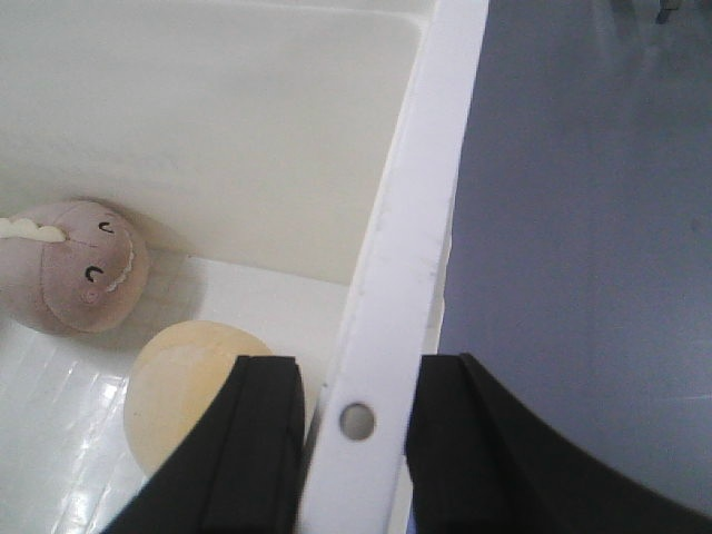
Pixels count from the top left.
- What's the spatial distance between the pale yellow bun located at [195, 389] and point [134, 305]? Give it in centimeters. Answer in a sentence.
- The pale yellow bun located at [195, 389] and point [134, 305] sit about 11.3 cm from each other.
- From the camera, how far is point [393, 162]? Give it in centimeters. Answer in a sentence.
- The z-distance from the camera to point [393, 162] is 11.8 cm.
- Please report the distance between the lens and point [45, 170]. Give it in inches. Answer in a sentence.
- Point [45, 170] sits 13.2 in from the camera.
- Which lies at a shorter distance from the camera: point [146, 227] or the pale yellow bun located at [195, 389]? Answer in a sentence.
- Of point [146, 227] and the pale yellow bun located at [195, 389], the camera is closer to the pale yellow bun located at [195, 389].
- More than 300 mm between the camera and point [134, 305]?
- Yep
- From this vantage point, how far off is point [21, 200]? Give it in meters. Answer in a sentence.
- Relative to the camera, point [21, 200] sits at a depth of 0.378 m.
